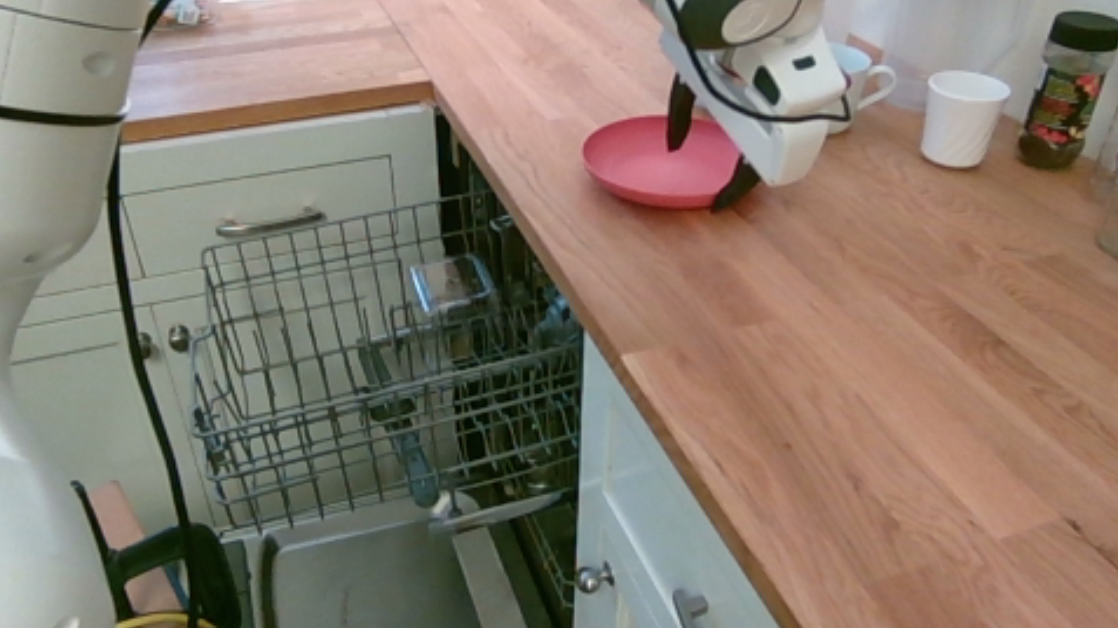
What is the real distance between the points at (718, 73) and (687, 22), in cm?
17.9
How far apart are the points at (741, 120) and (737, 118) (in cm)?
0.7
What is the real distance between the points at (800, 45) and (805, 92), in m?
0.04
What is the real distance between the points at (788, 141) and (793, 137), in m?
0.005
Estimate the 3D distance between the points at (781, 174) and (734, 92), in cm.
8.6
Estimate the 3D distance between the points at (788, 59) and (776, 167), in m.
0.09
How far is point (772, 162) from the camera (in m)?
0.76
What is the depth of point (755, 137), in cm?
77.5
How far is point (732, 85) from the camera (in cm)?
78.9
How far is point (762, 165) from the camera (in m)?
0.78
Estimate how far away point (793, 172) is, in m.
0.76
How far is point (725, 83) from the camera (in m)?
0.79
